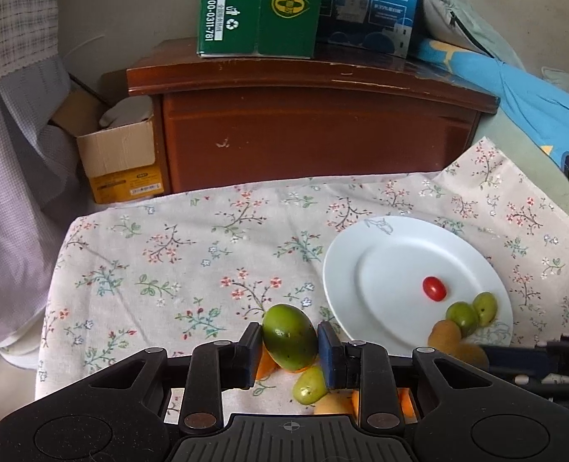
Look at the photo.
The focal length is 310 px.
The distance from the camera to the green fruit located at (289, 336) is 136 millimetres.
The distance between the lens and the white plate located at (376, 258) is 308 millimetres.
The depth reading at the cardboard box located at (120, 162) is 426 millimetres.
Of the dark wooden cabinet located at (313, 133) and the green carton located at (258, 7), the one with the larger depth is the dark wooden cabinet.
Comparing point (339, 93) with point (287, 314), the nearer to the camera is point (287, 314).
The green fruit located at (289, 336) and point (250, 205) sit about 241 millimetres from each other.
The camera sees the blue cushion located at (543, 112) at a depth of 291 millimetres.
